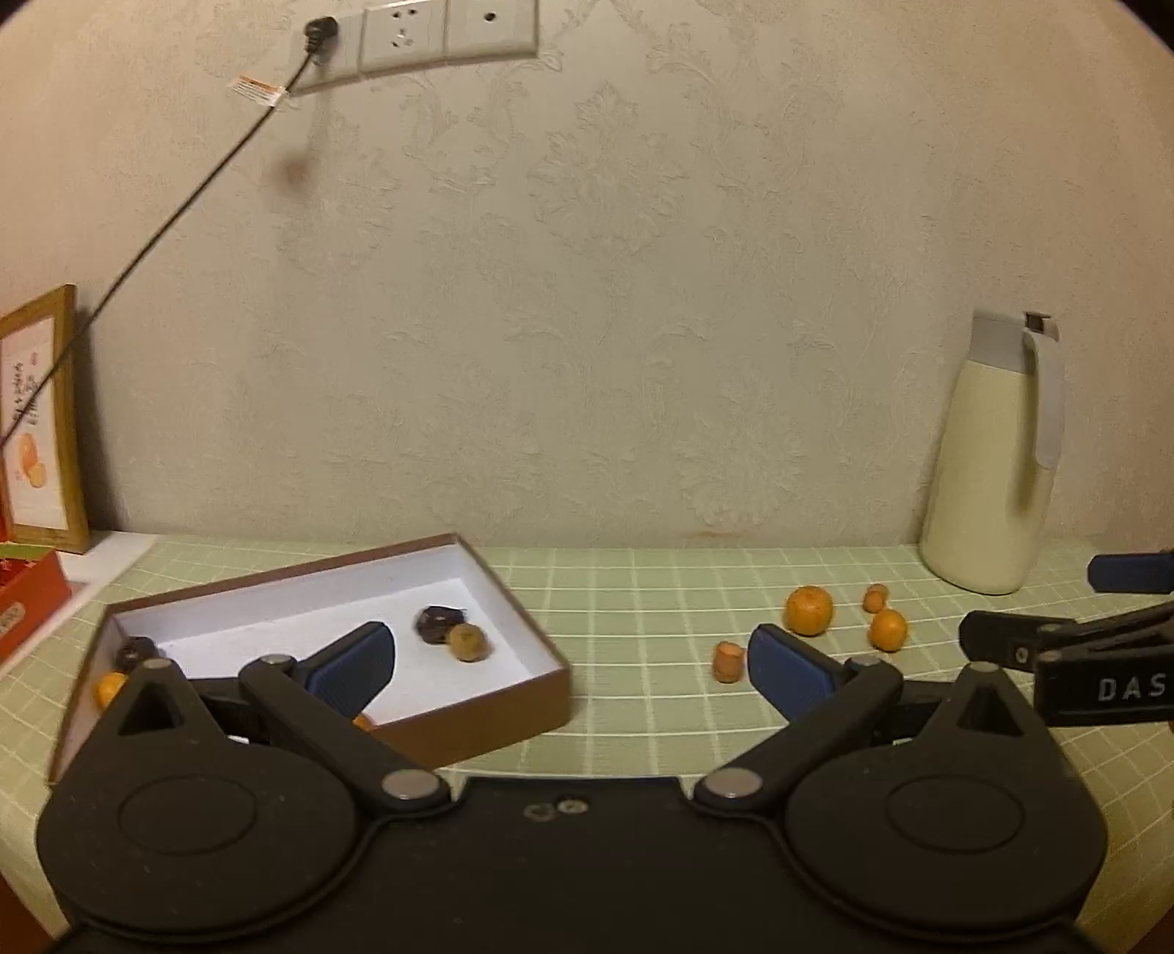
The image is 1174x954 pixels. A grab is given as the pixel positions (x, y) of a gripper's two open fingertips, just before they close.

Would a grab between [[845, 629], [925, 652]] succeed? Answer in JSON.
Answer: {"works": true}

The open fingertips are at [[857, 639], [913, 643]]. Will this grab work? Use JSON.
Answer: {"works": true}

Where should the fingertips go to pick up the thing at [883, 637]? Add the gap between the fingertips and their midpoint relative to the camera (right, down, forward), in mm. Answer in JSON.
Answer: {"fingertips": [[856, 630], [914, 652]], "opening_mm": 54, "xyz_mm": [244, 113, 371]}

